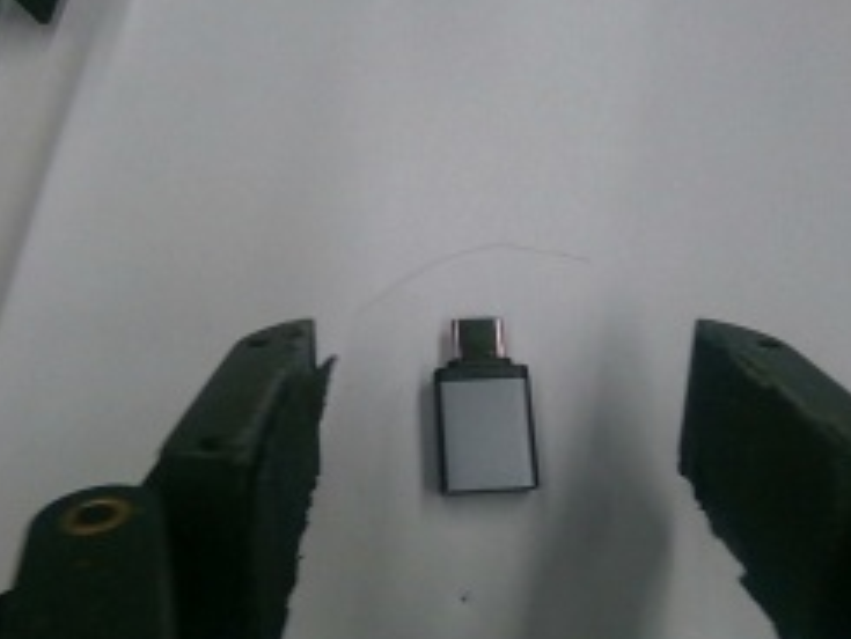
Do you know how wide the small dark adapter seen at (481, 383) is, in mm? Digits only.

13

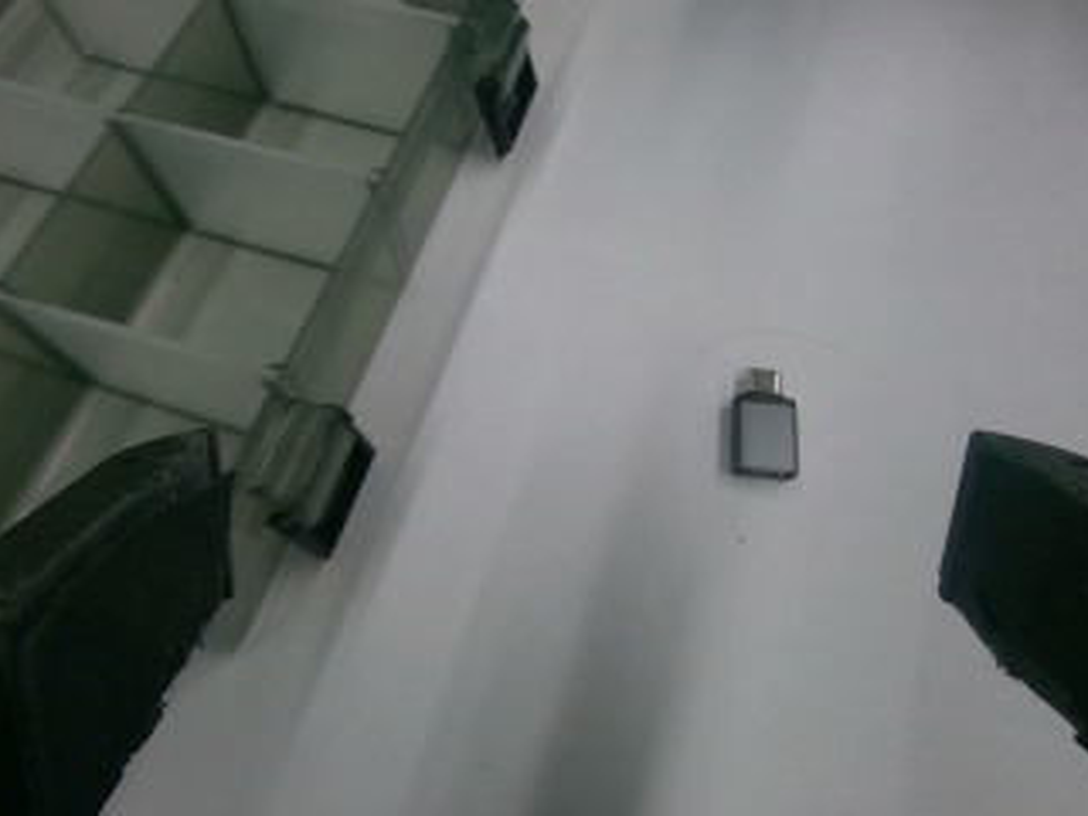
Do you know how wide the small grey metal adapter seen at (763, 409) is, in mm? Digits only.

15

